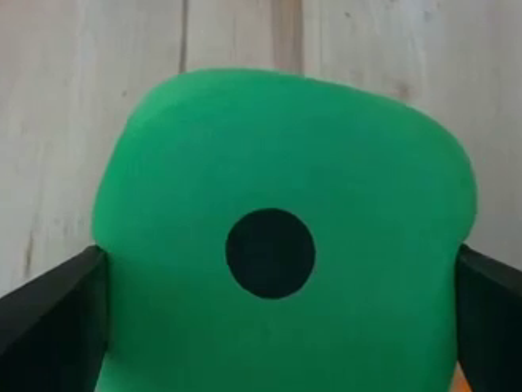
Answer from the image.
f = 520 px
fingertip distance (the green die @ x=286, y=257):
13 millimetres
